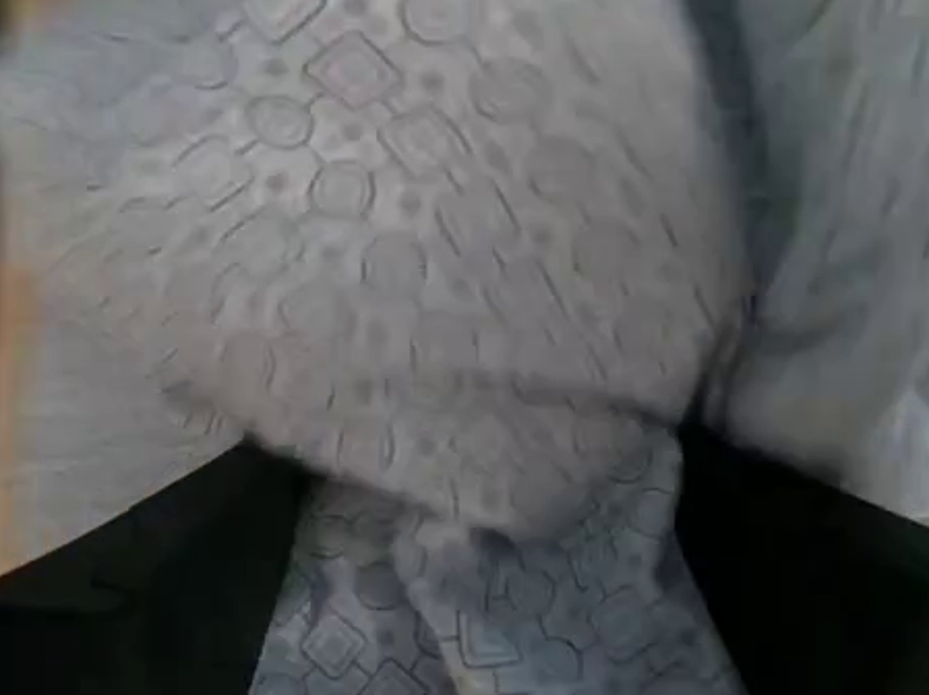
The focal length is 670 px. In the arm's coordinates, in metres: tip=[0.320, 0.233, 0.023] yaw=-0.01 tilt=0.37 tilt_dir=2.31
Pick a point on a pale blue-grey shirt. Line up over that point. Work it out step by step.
Pale blue-grey shirt: at (452, 462)
Spot straight below the gripper: (480, 454)
Error right in the picture ≈ -0.001 m
Error up in the picture ≈ 0.005 m
Picture right, in the arm's axes = (cos(yaw), sin(yaw)) = (cos(-0.01), sin(-0.01)) = (1.000, -0.010)
Picture up, in the arm's axes = (-sin(yaw), cos(yaw)) = (0.010, 1.000)
Move = error right · picture right + error up · picture up = -0.001 · (1.000, -0.010) + 0.005 · (0.010, 1.000) = (-0.001, 0.005) m
New position = tip + move = (0.320, 0.233) + (-0.001, 0.005) = (0.319, 0.238) m
Length of the move = √((-0.001)² + 0.005²) = 0.005 m
Lined up before moving (within 0.02 m)? 0.005 < 0.02, so yes
